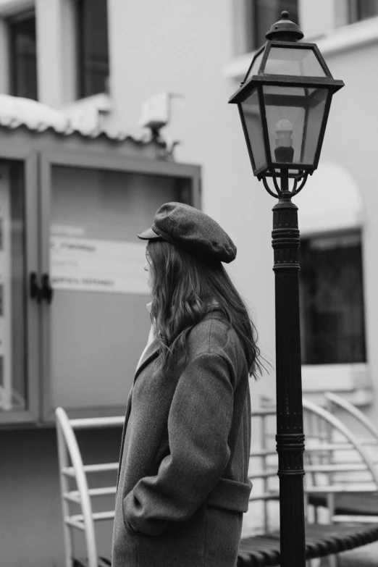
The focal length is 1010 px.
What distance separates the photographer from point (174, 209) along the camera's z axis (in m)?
2.71

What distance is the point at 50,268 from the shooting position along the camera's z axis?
16.9ft

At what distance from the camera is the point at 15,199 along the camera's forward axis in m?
5.14

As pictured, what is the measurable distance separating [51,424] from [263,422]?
1.36 m

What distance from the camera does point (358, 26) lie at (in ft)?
31.3

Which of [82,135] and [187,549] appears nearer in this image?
[187,549]

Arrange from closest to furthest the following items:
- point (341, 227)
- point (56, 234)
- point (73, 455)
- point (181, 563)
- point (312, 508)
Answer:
point (181, 563) → point (73, 455) → point (56, 234) → point (312, 508) → point (341, 227)

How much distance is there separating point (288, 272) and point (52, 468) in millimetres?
2423

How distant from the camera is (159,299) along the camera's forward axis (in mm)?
2650

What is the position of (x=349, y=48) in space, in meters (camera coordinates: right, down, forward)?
(1.52, -2.24, 9.64)

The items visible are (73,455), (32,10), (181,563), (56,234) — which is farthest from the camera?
(32,10)

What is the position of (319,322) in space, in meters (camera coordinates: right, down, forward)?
(1.32, 0.39, 10.24)

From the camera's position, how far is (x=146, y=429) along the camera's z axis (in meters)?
2.58

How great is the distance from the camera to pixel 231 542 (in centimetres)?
262

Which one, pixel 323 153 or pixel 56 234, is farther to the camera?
pixel 323 153

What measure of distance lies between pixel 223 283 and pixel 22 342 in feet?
8.31

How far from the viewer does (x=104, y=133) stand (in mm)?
5488

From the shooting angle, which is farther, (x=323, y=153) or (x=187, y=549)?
(x=323, y=153)

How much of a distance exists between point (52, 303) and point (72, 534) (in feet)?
4.33

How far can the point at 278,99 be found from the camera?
3.27m

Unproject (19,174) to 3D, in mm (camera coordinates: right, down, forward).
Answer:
(-852, -551, 5117)

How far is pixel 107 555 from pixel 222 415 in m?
3.25

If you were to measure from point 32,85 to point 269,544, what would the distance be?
1046cm
